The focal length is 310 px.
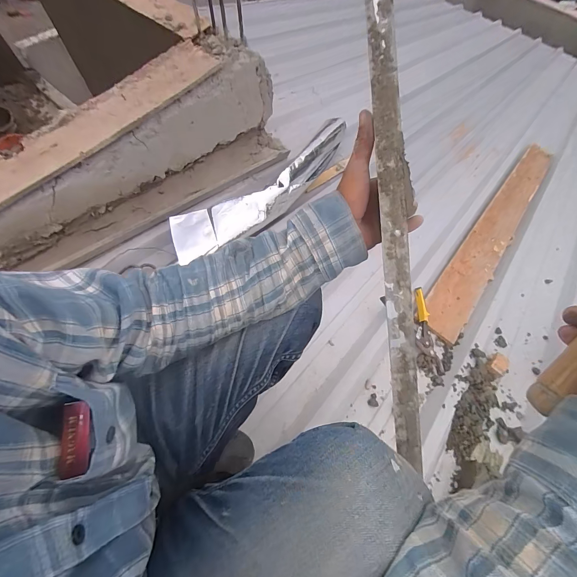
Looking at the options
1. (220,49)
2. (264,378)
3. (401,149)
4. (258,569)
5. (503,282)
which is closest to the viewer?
(258,569)

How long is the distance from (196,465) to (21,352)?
25.5 centimetres

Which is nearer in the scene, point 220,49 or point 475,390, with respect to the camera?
point 475,390

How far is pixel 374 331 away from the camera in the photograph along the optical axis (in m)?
0.841

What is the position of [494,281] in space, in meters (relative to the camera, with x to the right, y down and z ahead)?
(0.689, -0.022, 1.029)

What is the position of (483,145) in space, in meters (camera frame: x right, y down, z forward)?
(1.012, -0.742, 1.591)

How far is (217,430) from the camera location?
0.380 m

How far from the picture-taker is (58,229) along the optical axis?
2.465 feet

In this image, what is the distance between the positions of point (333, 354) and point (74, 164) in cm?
75.9

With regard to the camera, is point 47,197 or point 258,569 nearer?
point 258,569

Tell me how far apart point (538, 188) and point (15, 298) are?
1836mm

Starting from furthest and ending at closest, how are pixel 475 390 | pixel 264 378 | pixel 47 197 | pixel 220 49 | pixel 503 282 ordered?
pixel 503 282, pixel 220 49, pixel 475 390, pixel 47 197, pixel 264 378

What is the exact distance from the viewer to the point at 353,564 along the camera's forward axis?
0.180 metres

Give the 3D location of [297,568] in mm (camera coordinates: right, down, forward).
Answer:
(6, 175, 192)

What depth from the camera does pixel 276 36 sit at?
183.3 centimetres

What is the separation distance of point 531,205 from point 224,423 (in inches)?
60.91

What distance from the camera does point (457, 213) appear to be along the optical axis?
1.199 metres

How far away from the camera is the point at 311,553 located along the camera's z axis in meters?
0.192

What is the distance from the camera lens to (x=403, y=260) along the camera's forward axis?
31.3cm

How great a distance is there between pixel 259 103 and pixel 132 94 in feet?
1.354

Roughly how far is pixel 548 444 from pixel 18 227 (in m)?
0.941

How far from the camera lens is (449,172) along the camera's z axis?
138.5 centimetres

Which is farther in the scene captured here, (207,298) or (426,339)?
(426,339)
